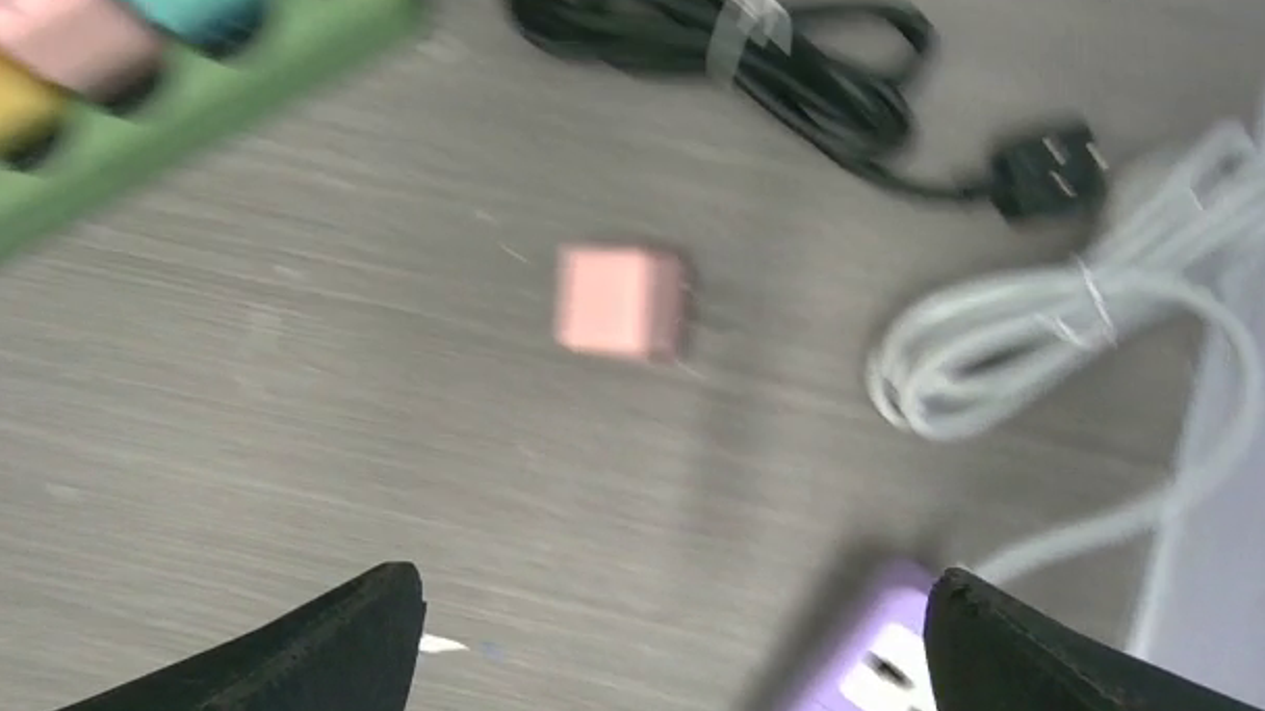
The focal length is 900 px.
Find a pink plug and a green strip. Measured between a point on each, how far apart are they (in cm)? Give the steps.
Pink plug: pixel (625, 285), depth ≈ 34.0 cm
Green strip: pixel (342, 19), depth ≈ 33.8 cm
Difference across the image ≈ 14.7 cm
Depth difference = 34.0 - 33.8 = 0.2 cm
Distance = sqrt(difference across the image^2 + depth difference^2) = sqrt(14.7^2 + 0.2^2) = 14.7 cm
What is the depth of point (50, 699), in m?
0.387
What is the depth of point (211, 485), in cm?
37.9
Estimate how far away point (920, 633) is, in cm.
32.6
